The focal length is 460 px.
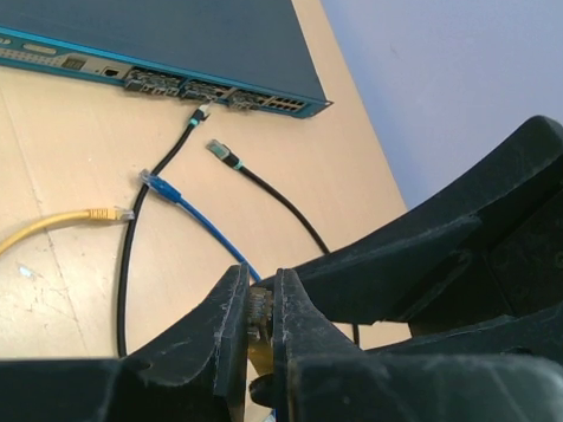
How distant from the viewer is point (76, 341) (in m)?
0.34

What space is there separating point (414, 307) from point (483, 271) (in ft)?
0.10

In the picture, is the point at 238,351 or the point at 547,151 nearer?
the point at 238,351

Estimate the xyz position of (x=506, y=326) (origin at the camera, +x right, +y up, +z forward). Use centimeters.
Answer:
(6.2, -3.2, 12.5)

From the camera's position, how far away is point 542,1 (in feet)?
2.13

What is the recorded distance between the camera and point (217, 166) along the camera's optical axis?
0.50 meters

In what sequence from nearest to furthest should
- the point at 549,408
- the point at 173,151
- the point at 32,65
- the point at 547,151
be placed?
the point at 549,408 → the point at 547,151 → the point at 32,65 → the point at 173,151

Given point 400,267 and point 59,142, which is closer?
point 400,267

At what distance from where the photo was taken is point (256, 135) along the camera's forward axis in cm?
57.1

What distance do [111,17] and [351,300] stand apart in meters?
0.36

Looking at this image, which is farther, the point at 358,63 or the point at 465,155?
the point at 358,63

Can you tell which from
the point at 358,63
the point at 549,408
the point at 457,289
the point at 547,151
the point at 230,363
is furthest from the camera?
the point at 358,63

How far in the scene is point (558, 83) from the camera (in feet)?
2.13

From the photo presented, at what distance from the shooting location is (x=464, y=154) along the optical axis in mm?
746

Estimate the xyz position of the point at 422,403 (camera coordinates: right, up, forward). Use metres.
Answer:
(0.010, -0.014, 0.032)

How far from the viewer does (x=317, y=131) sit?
0.68 metres

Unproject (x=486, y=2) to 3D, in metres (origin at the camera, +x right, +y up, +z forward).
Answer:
(0.306, 0.310, 0.695)

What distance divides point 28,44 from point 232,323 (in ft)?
1.16

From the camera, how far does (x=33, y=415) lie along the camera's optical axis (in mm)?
32

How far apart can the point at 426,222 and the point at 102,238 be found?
0.30 meters

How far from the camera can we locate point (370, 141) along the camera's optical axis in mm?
789

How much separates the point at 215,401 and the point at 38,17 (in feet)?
1.27

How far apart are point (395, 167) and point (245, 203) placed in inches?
15.65
